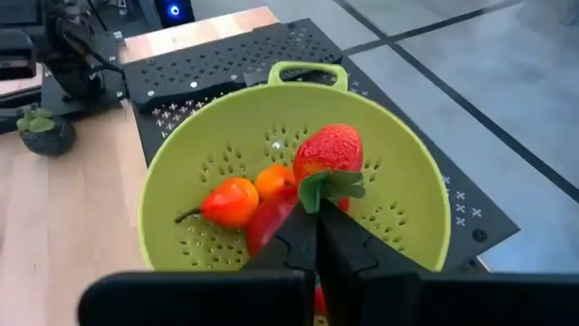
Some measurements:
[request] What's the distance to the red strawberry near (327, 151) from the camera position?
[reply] about 0.106 m
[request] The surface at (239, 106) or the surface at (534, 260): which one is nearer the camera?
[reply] the surface at (239, 106)
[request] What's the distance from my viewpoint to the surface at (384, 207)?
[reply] about 0.180 m
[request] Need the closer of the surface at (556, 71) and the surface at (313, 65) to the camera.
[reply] the surface at (313, 65)
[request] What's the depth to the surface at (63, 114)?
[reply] about 0.453 m
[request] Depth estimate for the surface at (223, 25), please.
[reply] about 0.638 m
